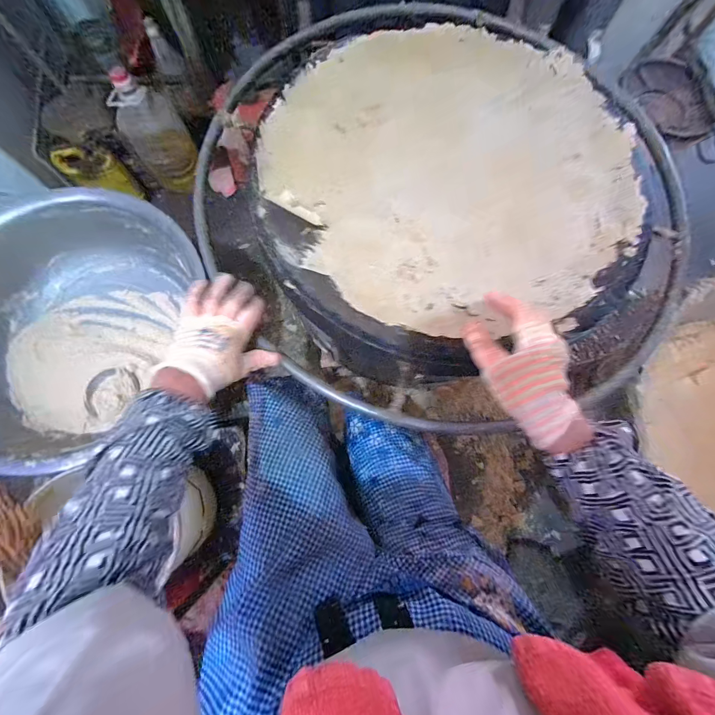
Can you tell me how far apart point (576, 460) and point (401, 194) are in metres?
0.434

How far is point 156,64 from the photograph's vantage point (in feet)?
2.890

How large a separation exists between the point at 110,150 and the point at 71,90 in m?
0.144

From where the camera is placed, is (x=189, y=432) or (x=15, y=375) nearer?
(x=189, y=432)

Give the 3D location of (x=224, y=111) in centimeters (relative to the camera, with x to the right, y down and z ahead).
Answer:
(-23.2, -43.2, 55.2)

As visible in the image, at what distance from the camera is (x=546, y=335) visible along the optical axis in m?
0.305

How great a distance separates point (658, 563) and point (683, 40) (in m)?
1.610

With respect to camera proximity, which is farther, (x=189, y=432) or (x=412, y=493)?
(x=412, y=493)

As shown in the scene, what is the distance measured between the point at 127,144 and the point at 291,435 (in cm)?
108.0

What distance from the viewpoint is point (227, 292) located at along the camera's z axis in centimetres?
42.8

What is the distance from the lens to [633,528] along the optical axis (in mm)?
267

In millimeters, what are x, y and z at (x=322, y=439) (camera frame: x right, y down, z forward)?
(-60, 141, 544)

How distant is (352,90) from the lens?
0.536 m

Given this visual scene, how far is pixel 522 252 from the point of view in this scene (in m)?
0.472

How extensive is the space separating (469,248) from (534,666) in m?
0.455

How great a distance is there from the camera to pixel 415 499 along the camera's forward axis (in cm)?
45.4

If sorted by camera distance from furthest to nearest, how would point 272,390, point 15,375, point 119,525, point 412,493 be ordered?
point 15,375 > point 272,390 > point 412,493 > point 119,525

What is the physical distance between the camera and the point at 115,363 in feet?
2.282

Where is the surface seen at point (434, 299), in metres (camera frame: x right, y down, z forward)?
(0.112, -0.083, 0.456)

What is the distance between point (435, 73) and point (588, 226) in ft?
1.298

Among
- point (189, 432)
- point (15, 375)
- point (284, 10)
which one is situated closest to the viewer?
point (189, 432)

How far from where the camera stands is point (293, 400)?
543mm

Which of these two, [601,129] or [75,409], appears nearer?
[601,129]
